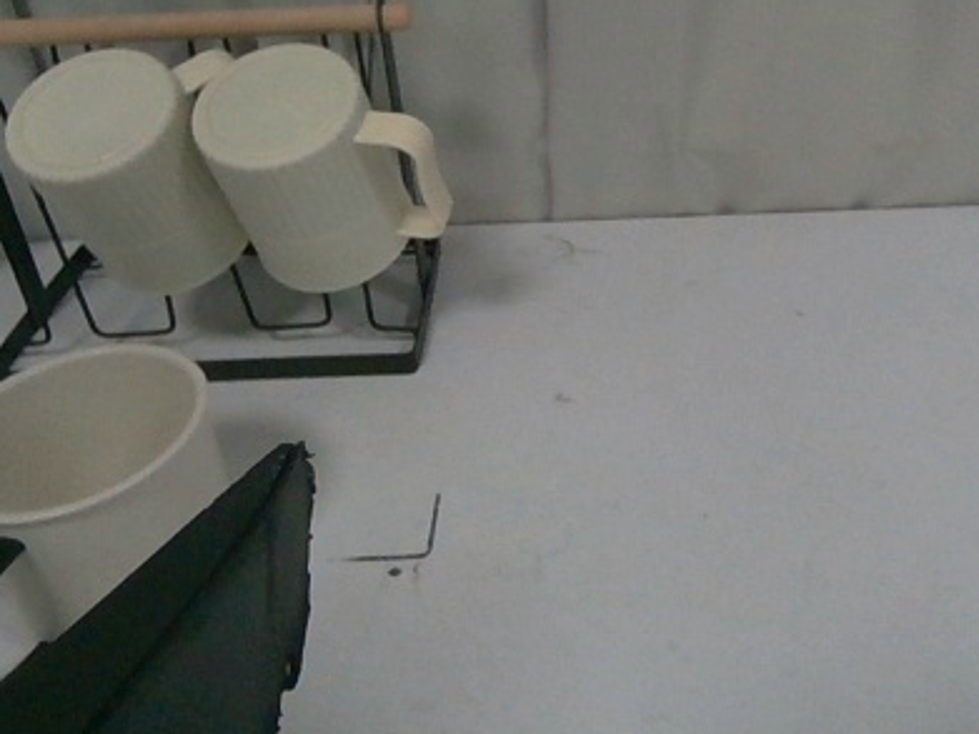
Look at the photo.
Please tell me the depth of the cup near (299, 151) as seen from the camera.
Around 41.7cm

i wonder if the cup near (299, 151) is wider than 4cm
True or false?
True

